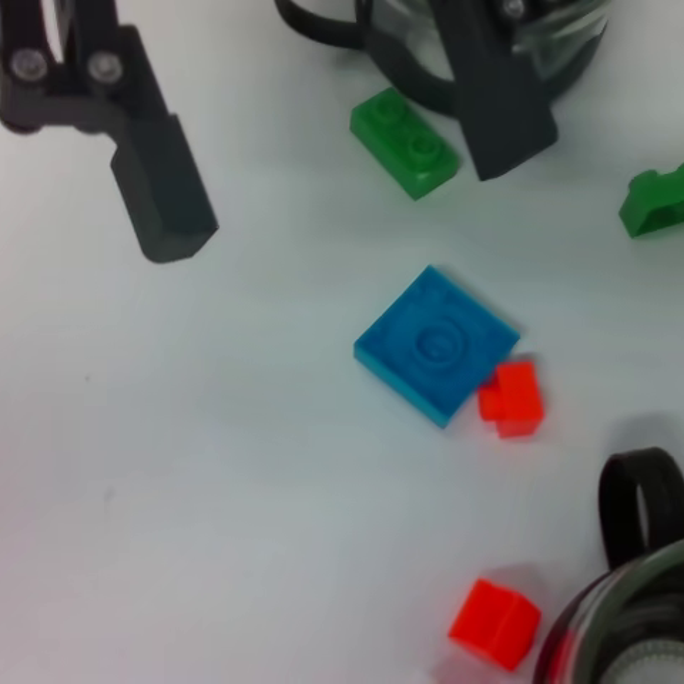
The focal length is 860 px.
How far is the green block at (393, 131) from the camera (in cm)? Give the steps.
True size ≈ 3.3 cm
Edges: (366, 102), (441, 182)
Size in the image = √((441 − 366)² + (182 − 102)²) = 110 px
Depth = focal length × true size ÷ size in the image = 860 × 3.3 ÷ 110 = 25.8 cm
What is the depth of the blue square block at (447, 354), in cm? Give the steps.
True size ≈ 3.1 cm
Edges: (392, 305), (480, 384)
Size in the image = √((480 − 392)² + (384 − 305)²) = 118 px
Depth = focal length × true size ÷ size in the image = 860 × 3.1 ÷ 118 = 22.6 cm
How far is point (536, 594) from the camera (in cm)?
21.2
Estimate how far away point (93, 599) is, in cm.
20.3
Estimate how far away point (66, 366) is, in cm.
22.6
